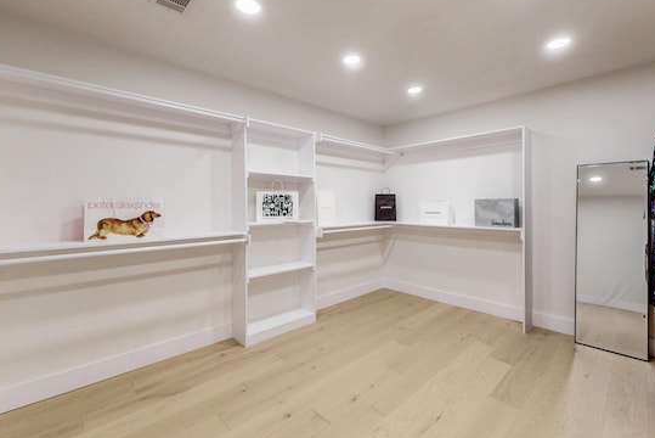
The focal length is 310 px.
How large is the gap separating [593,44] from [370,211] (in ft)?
9.30

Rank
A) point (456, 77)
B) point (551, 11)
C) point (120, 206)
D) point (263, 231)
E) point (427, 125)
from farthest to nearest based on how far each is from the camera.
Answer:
point (427, 125) > point (263, 231) > point (456, 77) > point (120, 206) > point (551, 11)

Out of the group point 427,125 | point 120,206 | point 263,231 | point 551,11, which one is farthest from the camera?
point 427,125

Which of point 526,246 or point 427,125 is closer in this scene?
point 526,246

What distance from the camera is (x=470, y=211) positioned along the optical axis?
3.53 metres

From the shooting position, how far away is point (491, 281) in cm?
341

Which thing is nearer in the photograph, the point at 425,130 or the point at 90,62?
the point at 90,62

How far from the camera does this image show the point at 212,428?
5.97 feet

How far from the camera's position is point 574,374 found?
2256 millimetres

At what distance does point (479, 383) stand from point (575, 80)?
2822 millimetres

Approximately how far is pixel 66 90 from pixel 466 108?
12.2 ft

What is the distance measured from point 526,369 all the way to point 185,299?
9.13ft

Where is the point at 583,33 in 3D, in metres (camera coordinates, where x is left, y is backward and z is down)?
(-1.74, -1.94, -1.26)

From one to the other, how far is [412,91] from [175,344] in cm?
321

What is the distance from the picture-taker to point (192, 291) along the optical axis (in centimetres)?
274

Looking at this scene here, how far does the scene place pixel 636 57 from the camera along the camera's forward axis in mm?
2249

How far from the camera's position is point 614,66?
2410mm

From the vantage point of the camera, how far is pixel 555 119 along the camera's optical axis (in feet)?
9.43

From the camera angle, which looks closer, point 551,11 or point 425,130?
point 551,11

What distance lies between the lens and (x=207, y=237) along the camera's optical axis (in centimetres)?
258

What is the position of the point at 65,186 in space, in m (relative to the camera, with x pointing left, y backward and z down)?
(1.77, -2.14, -0.23)

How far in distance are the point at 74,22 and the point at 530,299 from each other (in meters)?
4.37

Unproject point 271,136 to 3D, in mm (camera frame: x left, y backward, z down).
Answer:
(573, -3153, -857)
